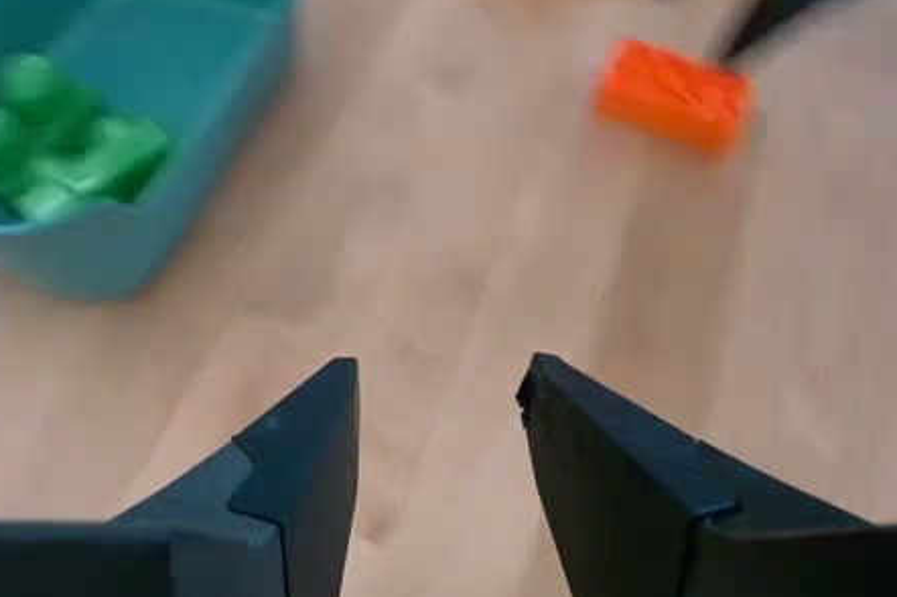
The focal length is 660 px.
Jaw opening for the orange block seen at (672, 94)?
Somewhere near 34 millimetres.
How long is the orange block seen at (672, 94) in actual size?
Maybe 63 millimetres.
Depth of the orange block seen at (672, 94) from the viewer?
289 millimetres from the camera.
